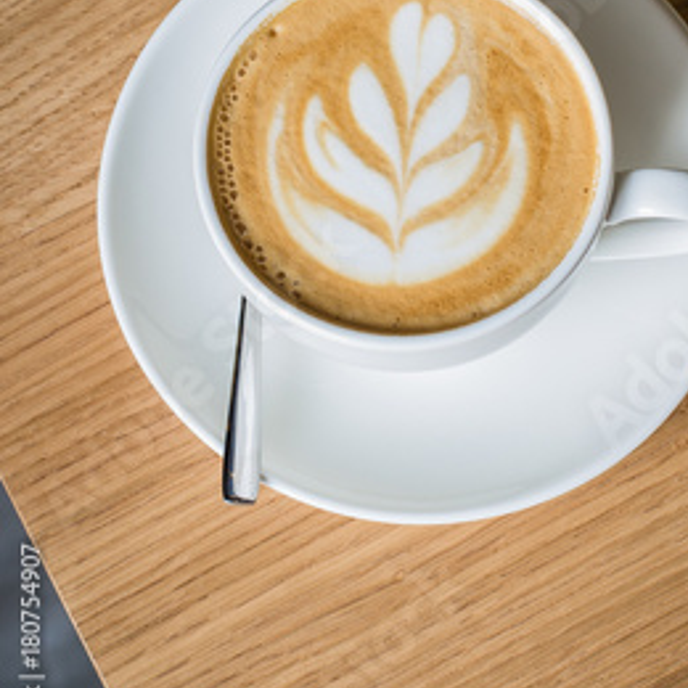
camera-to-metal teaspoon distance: 422 millimeters
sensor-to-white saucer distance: 431 millimeters
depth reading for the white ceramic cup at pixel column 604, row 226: 415 millimeters
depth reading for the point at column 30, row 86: 479 millimeters
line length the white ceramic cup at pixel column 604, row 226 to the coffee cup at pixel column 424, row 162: 45 millimeters
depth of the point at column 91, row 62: 480 millimeters
